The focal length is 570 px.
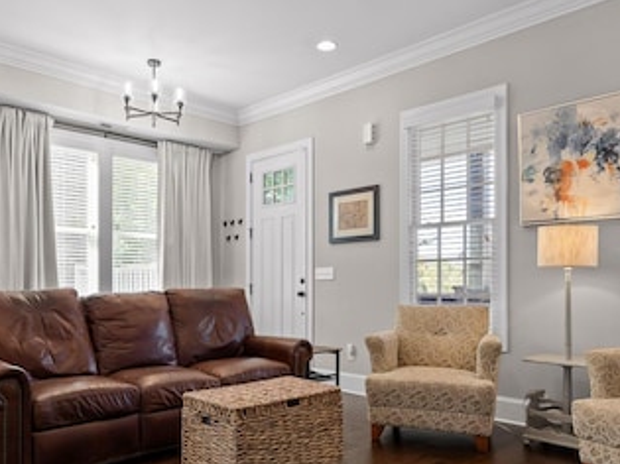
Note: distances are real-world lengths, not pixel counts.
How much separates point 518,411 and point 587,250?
1.24 m

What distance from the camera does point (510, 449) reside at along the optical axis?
3268 millimetres

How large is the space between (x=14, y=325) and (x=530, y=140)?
3432 millimetres

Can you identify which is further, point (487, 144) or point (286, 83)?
point (286, 83)

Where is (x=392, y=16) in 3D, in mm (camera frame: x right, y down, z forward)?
(576, -1486, 4173)

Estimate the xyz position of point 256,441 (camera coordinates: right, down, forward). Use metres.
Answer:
(-0.23, 0.91, 2.38)

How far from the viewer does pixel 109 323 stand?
3558 mm

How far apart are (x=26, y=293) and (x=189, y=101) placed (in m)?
2.96

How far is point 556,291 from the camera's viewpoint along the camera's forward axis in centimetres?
375

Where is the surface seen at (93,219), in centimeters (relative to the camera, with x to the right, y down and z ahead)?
(-204, -10, 539)

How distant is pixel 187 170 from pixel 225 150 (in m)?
0.50

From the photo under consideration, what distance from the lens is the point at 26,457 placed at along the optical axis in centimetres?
256

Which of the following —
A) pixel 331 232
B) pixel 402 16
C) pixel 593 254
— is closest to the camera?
pixel 593 254

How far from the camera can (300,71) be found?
519 cm

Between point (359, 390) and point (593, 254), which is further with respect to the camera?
point (359, 390)

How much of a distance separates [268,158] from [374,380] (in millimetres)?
3074

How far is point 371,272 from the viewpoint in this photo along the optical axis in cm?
486

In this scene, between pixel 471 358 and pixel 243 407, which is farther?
pixel 471 358

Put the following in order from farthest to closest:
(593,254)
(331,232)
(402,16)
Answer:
(331,232)
(402,16)
(593,254)

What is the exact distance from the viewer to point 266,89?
5628 millimetres

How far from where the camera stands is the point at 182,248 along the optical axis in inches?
235

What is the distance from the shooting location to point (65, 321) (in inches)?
134

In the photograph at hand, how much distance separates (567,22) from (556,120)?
0.64 meters
